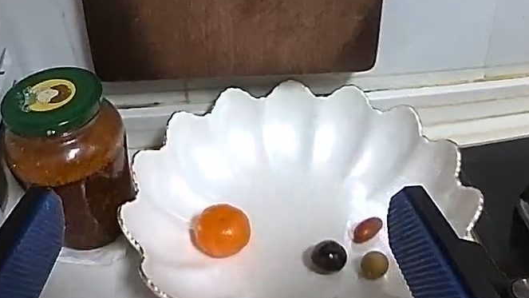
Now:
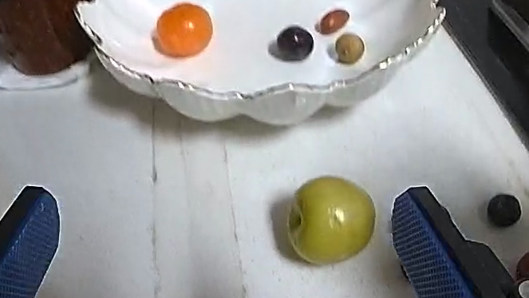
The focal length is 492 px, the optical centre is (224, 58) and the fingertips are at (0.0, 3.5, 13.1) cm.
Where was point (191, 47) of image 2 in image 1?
[228, 251]
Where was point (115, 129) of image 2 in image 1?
out of view
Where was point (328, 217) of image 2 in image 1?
out of view
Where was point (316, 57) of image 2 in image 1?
[348, 271]
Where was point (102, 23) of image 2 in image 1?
[142, 220]
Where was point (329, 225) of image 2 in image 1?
out of view
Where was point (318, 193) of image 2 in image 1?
out of view
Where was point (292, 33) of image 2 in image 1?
[327, 250]
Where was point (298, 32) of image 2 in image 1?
[333, 249]
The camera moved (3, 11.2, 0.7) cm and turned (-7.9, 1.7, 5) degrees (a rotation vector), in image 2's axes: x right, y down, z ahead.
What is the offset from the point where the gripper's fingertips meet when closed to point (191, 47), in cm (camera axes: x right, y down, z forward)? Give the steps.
In image 1: (228, 251)
Lens distortion: too large to triangulate
Depth ≈ 38.7 cm
Right of the camera = (x − centre x) × depth ÷ focal length = (191 − 224) × 38.7 ÷ 492 = -2.6 cm
Down from the camera = (y − centre y) × depth ÷ focal length = (47 − 58) × 38.7 ÷ 492 = -0.9 cm
From the fingertips = (right, down, depth) − fingertips = (-2.6, -0.9, 38.7) − (0.0, 3.5, 13.1) = (-2.6, -4.4, 25.6) cm
Between the fingers? no
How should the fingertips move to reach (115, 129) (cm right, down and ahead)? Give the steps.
In image 1: out of view, so can't triangulate
Depth ≈ 35.7 cm
Right of the camera ≈ -8.1 cm
Down from the camera ≈ 5.2 cm
From the fingertips = (right, down, depth) − fingertips = (-8.1, 5.2, 35.7) − (0.0, 3.5, 13.1) = (-8.1, 1.7, 22.6) cm
Between the fingers? no
